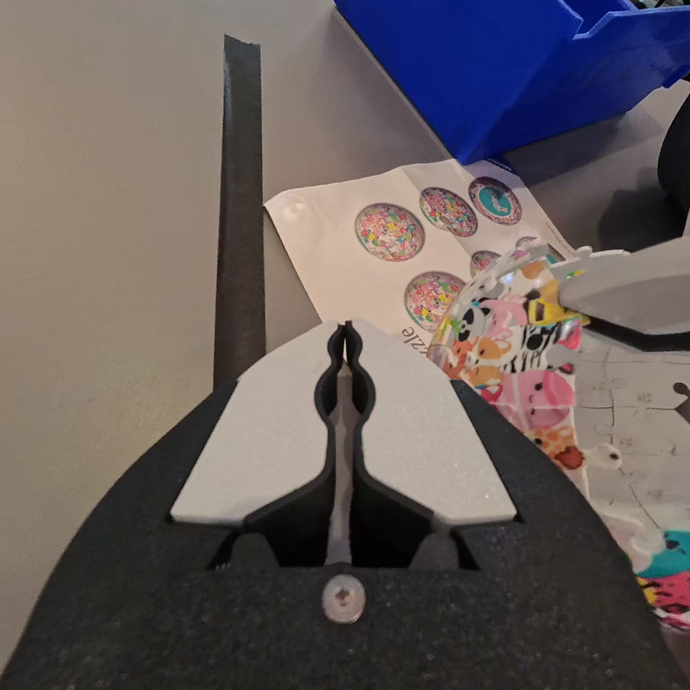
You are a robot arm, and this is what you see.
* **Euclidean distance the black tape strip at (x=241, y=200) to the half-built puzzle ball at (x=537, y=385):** 7.3 inches
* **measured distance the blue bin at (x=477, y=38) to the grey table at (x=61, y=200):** 9.9 inches
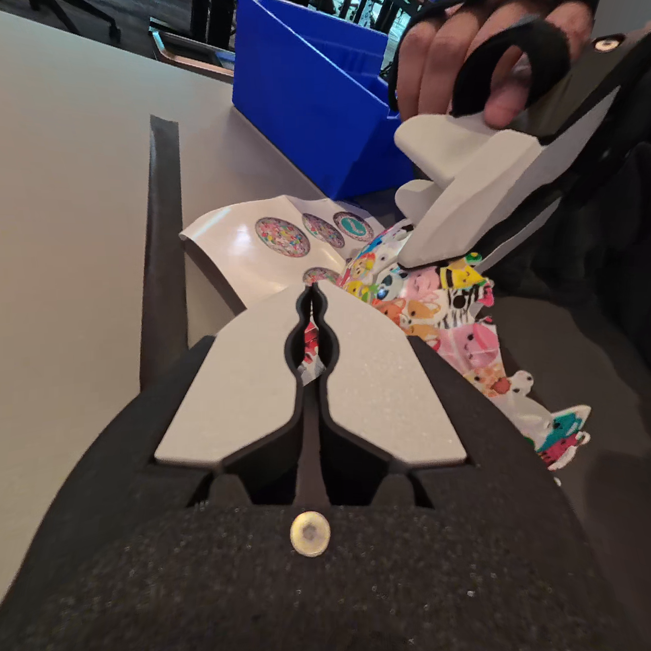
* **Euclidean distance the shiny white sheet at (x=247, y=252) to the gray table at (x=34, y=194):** 5.4 inches
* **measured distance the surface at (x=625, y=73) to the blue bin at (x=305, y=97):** 10.3 inches
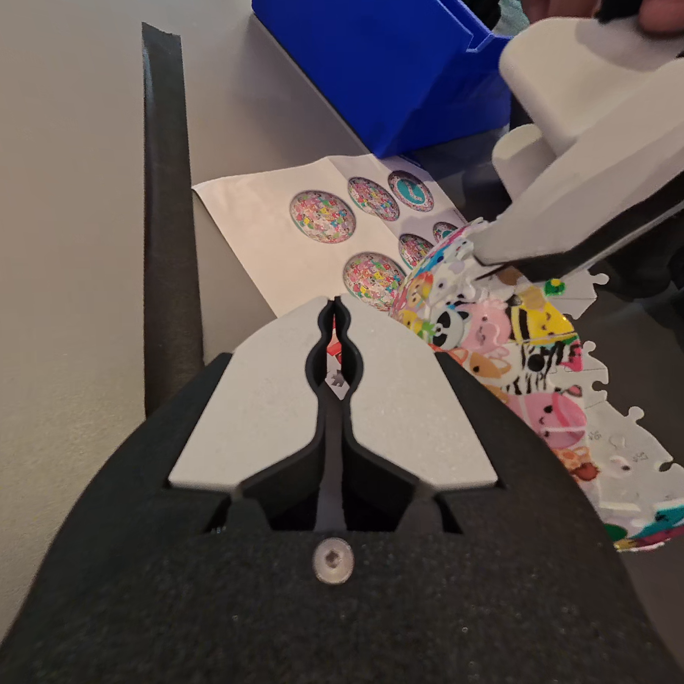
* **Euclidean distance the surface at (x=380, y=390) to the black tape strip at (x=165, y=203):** 6.6 inches
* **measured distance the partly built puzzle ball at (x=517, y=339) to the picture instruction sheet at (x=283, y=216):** 6.5 inches
